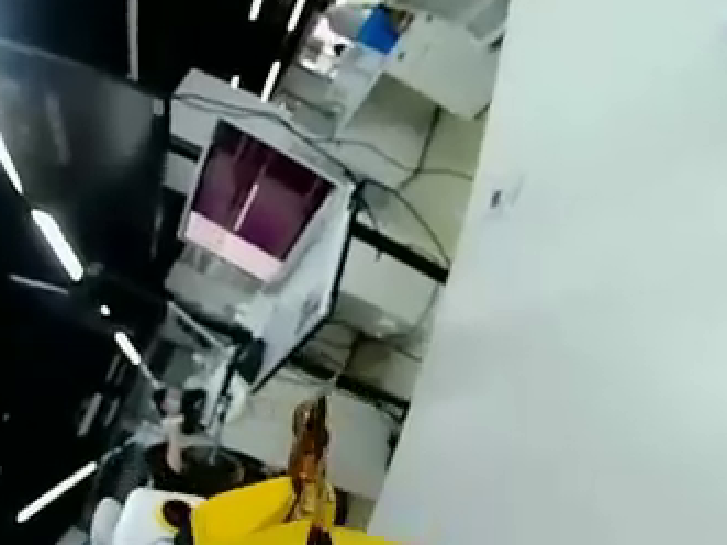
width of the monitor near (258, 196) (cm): 21
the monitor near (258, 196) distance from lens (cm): 77
